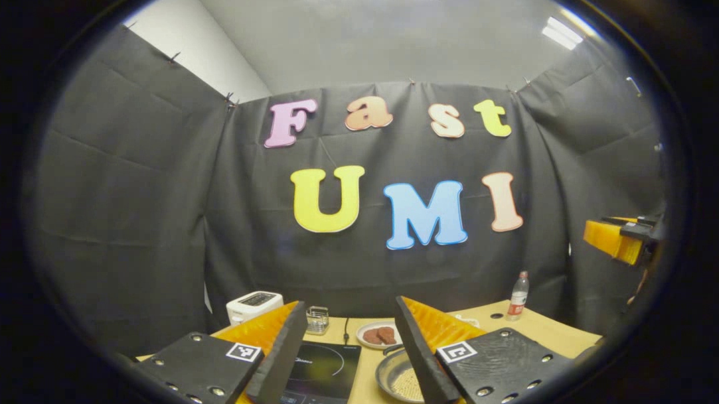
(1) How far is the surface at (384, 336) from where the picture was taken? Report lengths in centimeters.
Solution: 62.6 centimeters
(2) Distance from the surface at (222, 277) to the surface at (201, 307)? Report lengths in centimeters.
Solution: 24.3 centimeters
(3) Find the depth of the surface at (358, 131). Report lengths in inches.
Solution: 42.3 inches
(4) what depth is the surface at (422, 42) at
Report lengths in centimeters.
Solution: 164.2 centimeters
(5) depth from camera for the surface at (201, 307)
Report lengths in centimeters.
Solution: 72.4 centimeters
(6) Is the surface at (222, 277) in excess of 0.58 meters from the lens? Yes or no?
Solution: yes
